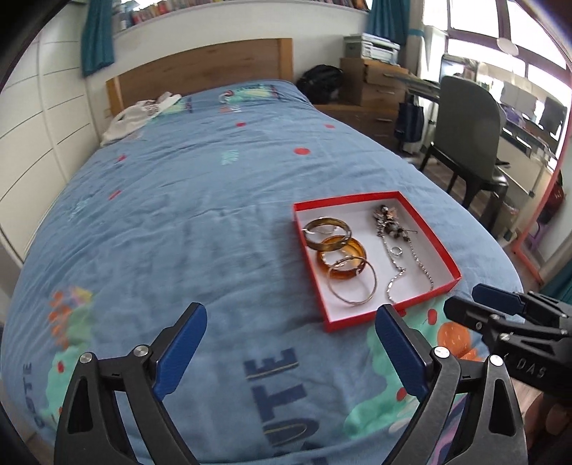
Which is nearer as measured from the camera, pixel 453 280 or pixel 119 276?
pixel 453 280

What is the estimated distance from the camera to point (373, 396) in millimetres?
191

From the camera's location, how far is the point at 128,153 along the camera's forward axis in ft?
2.313

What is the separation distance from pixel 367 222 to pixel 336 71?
1.687 metres

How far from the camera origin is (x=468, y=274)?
10.69 inches

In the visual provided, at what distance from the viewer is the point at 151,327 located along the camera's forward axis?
24.2cm

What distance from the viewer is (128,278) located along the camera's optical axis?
0.290 m

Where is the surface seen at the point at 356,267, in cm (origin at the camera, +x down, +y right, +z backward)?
(3.3, 9.1, -29.2)

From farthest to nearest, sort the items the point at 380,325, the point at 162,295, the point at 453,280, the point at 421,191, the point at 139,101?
the point at 139,101 → the point at 421,191 → the point at 162,295 → the point at 453,280 → the point at 380,325

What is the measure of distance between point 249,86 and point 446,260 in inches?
59.45

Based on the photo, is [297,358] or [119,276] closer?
[297,358]

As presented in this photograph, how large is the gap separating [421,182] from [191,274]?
1.789 ft

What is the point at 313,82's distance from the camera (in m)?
1.354

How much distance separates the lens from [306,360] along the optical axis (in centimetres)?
22.0

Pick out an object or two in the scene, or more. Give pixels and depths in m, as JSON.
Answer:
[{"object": "blue patterned bedspread", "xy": [179, 222], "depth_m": 0.373}, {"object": "shallow red cardboard box", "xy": [443, 256], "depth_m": 0.274}]

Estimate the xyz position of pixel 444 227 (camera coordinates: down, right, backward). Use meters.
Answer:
(-0.032, 0.300, -0.350)

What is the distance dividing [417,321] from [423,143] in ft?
6.453

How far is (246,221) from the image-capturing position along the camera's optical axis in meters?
0.363
